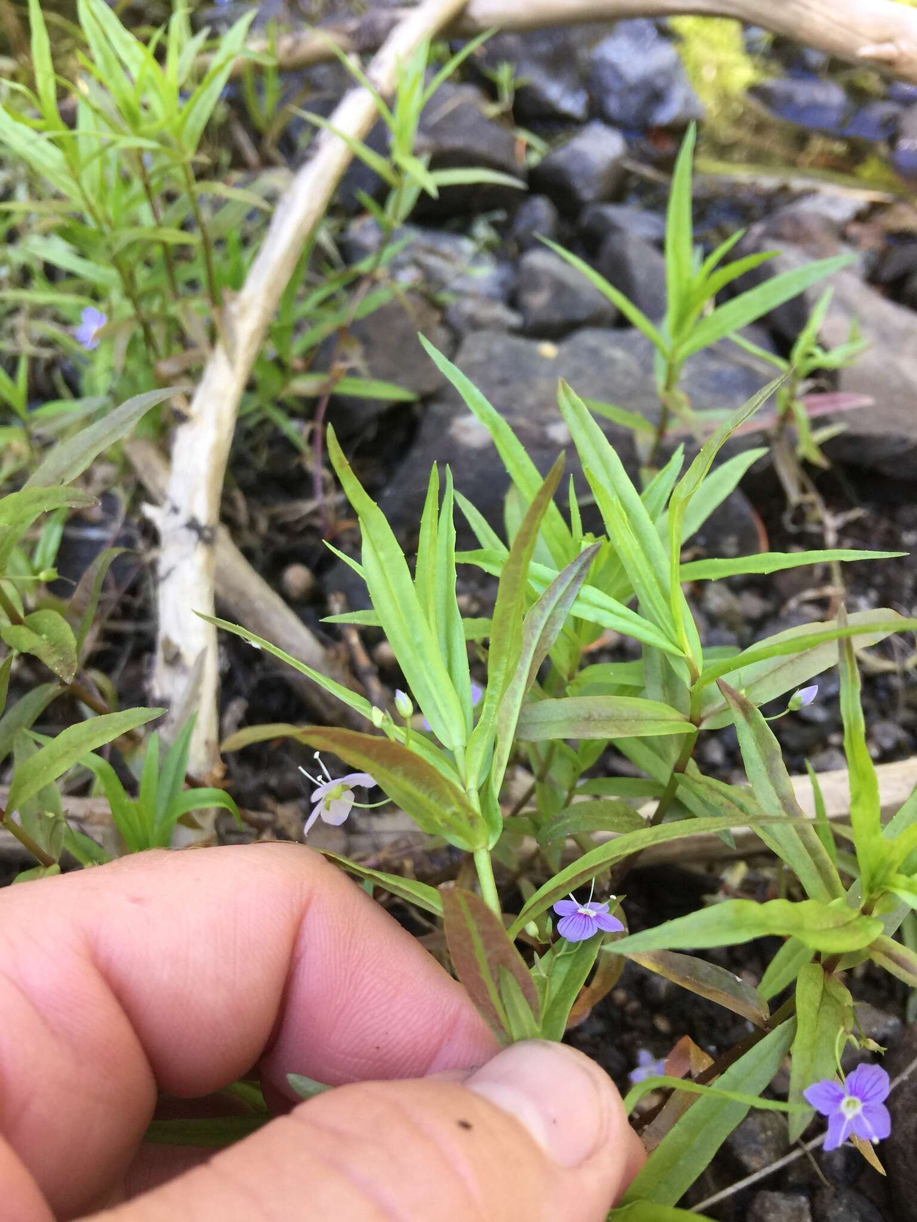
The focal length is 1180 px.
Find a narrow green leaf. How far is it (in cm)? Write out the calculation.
Position in the image: (401, 611)
Edges: (330, 430), (455, 746)
Size in pixels = sqrt((455 - 330)**2 + (746 - 430)**2) = 340 px
Actual size ~ 5.0 cm
Depth = focal length * actual size / size in pixels = 1180 * 5.0 / 340 = 17.4 cm
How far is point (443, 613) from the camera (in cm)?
17.7
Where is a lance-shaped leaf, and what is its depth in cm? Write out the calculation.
Position in the image: (508, 627)
Edges: (494, 840), (560, 454)
Size in pixels = sqrt((560 - 494)**2 + (840 - 454)**2) = 392 px
Actual size ~ 5.4 cm
Depth = focal length * actual size / size in pixels = 1180 * 5.4 / 392 = 16.3 cm
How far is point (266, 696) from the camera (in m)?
0.306
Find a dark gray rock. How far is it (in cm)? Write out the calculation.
Position in the image: (538, 412)
Edges: (380, 500), (725, 349)
Size in pixels = sqrt((725 - 380)**2 + (500 - 349)**2) = 377 px
Actual size ~ 11.7 cm
Depth = focal length * actual size / size in pixels = 1180 * 11.7 / 377 = 36.6 cm
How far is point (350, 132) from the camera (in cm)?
33.6
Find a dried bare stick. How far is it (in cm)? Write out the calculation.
Position in the image: (257, 600)
Edges: (130, 441), (354, 725)
Size in pixels = sqrt((354 - 130)**2 + (725 - 441)**2) = 362 px
Actual size ~ 8.9 cm
Depth = focal length * actual size / size in pixels = 1180 * 8.9 / 362 = 29.0 cm
